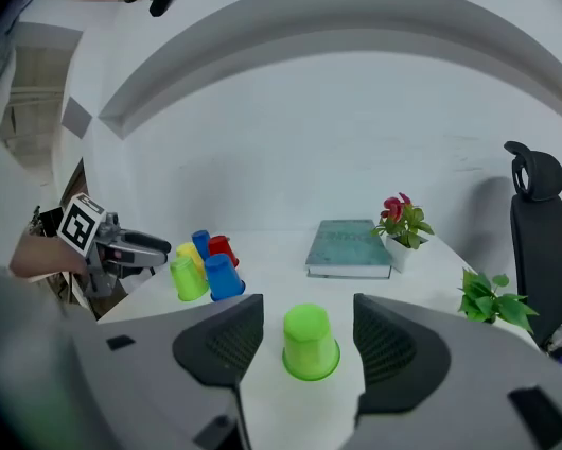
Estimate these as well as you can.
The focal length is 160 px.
### For this image, determine the depth of pixel <208, 344>.
A. 3.0 centimeters
B. 8.6 centimeters
C. 5.1 centimeters
D. 14.4 centimeters
C. 5.1 centimeters

### What is the depth value of pixel <176, 279>?
A. 14.1 centimeters
B. 29.6 centimeters
B. 29.6 centimeters

### distance camera pixel <265, 319>
A. 5.3 centimeters
B. 11.5 centimeters
C. 24.6 centimeters
D. 2.5 centimeters
C. 24.6 centimeters

### Depth reading at pixel <311, 327>?
A. 14.0 centimeters
B. 6.3 centimeters
C. 9.4 centimeters
A. 14.0 centimeters

### Tell me which of pixel <330, 305> and pixel <404, 126> is more distant from the lens.
A. pixel <404, 126>
B. pixel <330, 305>
A. pixel <404, 126>

### I want to know how far pixel <236, 191> is from the camera.
A. 93.1 centimeters
B. 58.9 centimeters
B. 58.9 centimeters

